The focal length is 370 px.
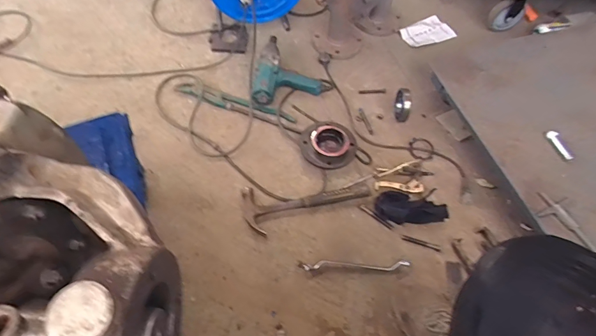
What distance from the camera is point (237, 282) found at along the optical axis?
32.67 inches

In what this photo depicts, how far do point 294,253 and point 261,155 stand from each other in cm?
29.3

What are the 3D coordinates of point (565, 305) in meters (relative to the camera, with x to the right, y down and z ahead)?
(0.217, 0.111, 0.297)

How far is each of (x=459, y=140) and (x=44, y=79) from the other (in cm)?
125.9

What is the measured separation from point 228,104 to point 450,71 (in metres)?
0.647

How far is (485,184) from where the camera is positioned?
3.284ft

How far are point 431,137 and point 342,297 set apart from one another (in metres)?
0.535

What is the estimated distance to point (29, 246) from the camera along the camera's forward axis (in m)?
0.400

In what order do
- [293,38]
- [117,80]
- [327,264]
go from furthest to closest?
[293,38]
[117,80]
[327,264]

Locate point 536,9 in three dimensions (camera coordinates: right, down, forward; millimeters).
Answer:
(923, -612, 1430)

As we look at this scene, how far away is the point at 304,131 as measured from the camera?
3.502ft

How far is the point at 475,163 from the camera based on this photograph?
1.004 meters

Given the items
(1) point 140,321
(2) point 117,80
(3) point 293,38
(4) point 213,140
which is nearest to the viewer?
(1) point 140,321

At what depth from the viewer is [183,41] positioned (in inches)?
48.77

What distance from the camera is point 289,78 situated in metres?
1.087

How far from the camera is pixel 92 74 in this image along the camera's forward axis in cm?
113.9

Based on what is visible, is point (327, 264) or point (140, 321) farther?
point (327, 264)

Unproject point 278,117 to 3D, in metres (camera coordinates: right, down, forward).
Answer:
(-0.056, -0.147, 1.072)

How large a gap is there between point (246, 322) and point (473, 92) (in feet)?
2.856

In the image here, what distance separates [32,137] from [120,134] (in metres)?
0.385

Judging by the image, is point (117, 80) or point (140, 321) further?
point (117, 80)

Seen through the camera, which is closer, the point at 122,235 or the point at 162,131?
the point at 122,235

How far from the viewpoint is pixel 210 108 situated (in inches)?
42.69
